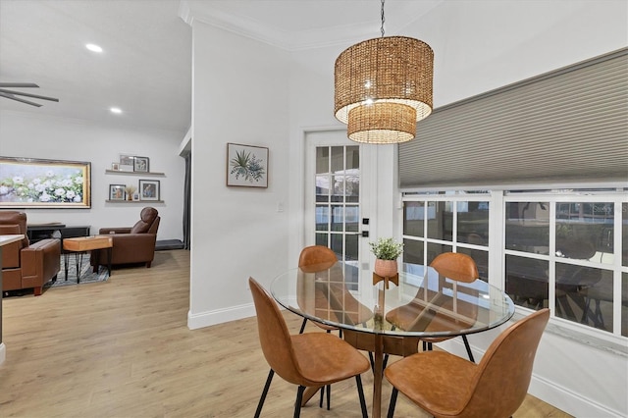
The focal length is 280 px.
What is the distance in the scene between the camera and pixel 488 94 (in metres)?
1.98

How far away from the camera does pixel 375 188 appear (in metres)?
2.94

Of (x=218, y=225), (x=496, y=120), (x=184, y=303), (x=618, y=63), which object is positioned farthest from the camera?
(x=184, y=303)

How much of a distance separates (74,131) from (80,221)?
1.98m

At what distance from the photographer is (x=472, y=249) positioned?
2223 millimetres

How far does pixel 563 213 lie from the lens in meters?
1.73

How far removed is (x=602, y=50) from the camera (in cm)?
144

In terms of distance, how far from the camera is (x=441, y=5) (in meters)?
2.32

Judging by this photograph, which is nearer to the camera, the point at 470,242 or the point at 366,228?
the point at 470,242

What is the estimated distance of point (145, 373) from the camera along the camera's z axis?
6.32 feet

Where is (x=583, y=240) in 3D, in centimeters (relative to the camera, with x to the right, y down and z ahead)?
(159, 19, 165)

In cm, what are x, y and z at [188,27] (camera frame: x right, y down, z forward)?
(-131, -190, 292)

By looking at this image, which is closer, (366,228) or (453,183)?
(453,183)

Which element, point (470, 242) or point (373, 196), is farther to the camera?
point (373, 196)

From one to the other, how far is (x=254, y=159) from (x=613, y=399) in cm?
303

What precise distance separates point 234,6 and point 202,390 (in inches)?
123

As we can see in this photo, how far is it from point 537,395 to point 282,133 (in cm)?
299

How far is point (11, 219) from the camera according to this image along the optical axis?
3.21 metres

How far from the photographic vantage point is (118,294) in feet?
11.7

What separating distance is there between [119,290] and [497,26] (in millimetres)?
4863

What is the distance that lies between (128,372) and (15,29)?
12.1ft

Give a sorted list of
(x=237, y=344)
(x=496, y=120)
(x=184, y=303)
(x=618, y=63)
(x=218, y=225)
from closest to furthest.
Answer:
(x=618, y=63) → (x=496, y=120) → (x=237, y=344) → (x=218, y=225) → (x=184, y=303)

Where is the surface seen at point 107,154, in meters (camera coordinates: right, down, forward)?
(-4.77, -1.26, 6.45)
